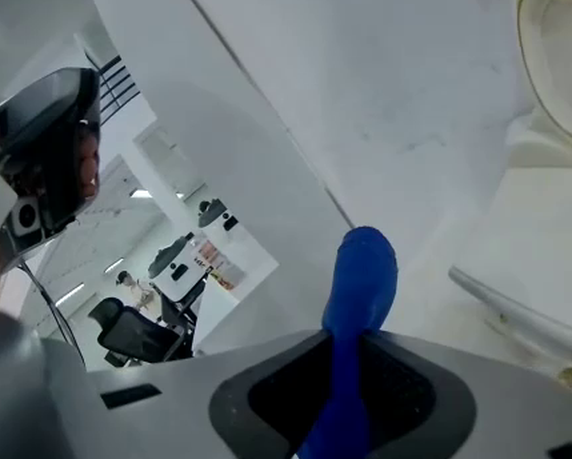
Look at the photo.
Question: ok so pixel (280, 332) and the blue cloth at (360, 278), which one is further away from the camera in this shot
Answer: Pixel (280, 332)

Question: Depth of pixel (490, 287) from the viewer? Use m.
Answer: 0.072 m

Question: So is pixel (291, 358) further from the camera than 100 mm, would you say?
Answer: No

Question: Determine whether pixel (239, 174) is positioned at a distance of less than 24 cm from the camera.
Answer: No

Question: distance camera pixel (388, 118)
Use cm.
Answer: 24.0 cm

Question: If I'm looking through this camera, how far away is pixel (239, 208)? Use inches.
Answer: 21.4 in

